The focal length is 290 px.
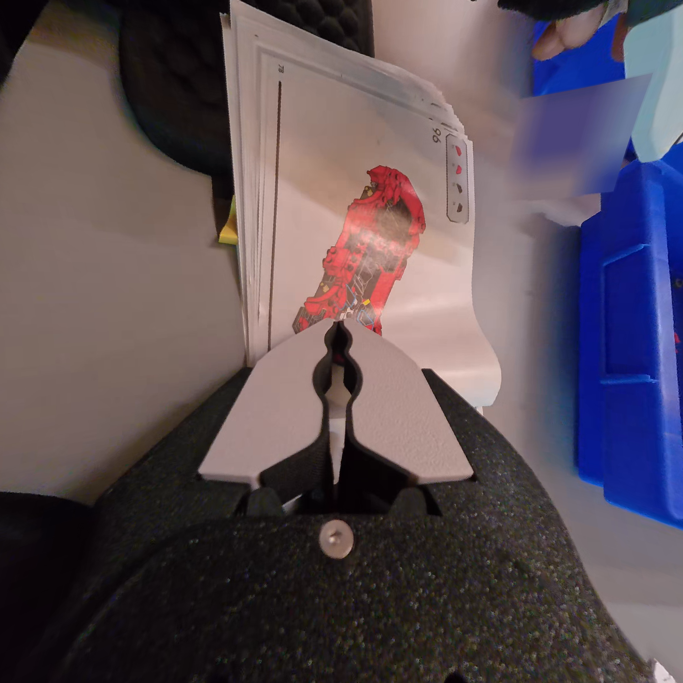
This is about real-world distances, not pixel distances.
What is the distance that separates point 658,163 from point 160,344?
0.293m

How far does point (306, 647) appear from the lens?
0.039 meters

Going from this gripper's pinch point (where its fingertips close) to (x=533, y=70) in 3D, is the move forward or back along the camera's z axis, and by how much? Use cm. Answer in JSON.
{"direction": "forward", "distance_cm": 9.8}

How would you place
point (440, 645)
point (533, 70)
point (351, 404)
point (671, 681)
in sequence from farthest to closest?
1. point (533, 70)
2. point (671, 681)
3. point (351, 404)
4. point (440, 645)

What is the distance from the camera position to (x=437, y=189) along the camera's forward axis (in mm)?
171

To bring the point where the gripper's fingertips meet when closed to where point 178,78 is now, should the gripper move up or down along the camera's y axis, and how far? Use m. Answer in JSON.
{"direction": "up", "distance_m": 0.111}

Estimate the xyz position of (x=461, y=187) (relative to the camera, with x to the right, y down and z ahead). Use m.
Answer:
(0.075, -0.096, 0.179)

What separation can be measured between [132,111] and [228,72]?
52mm

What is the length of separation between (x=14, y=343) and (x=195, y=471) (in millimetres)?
106

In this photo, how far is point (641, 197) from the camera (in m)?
0.168

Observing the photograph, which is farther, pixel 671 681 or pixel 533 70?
pixel 533 70

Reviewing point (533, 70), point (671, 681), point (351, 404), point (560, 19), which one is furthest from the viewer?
point (533, 70)

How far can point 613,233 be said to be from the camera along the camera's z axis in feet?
0.585

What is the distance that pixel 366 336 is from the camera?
11.0 cm

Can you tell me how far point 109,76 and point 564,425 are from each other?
0.316 metres

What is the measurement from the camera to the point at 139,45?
0.417ft

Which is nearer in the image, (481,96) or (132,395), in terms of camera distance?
(132,395)

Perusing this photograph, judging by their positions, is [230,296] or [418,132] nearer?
[230,296]

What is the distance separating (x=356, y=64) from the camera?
0.513ft

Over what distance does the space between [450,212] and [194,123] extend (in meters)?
0.142

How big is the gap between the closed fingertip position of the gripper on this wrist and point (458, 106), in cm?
19.2

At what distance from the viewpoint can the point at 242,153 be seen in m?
0.130

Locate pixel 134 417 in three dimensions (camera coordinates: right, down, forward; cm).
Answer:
(-8.4, 3.1, 11.7)

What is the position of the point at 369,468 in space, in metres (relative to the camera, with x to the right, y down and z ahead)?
(0.007, 0.031, 0.069)

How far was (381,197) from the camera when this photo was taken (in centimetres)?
15.6

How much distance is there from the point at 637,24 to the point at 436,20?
0.622ft

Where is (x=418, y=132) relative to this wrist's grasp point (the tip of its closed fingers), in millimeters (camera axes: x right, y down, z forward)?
(47, -114, 26)
